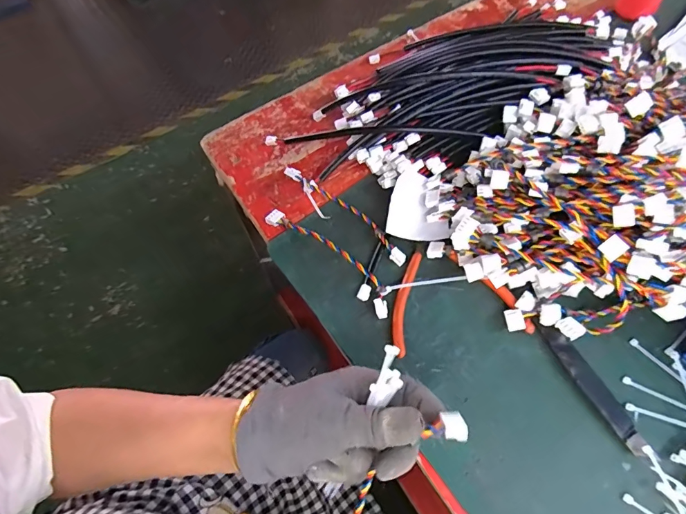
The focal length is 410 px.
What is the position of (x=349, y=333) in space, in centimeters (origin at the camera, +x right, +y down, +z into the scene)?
(0.6, 7.0, 37.7)

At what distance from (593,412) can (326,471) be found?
21.9 cm

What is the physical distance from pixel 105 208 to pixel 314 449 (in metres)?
1.410

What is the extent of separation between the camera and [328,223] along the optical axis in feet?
1.449

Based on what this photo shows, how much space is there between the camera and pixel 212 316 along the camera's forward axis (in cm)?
124.2

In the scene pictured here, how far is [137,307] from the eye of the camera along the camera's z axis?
1224 millimetres

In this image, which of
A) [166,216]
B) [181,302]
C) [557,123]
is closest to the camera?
[557,123]

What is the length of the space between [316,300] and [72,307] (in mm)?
1176

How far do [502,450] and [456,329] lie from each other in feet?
0.335

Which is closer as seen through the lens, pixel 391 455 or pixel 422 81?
pixel 391 455

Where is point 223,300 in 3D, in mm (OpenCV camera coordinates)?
(-368, 131, 1252)

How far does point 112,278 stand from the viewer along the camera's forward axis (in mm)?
1279

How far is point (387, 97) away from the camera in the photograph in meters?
0.459

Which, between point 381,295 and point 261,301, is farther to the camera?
point 261,301

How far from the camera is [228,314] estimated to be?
1247 mm

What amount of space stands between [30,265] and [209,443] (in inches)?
53.58

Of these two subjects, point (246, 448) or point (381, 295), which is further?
point (381, 295)

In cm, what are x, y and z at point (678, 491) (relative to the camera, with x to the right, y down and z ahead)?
(24.2, 16.9, 30.1)

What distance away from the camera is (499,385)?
349 millimetres

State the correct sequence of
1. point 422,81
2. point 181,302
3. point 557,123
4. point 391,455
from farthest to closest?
point 181,302 → point 422,81 → point 557,123 → point 391,455

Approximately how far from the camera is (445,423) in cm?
27.4

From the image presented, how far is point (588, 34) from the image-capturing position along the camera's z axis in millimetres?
470

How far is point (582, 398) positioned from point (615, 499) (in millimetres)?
71
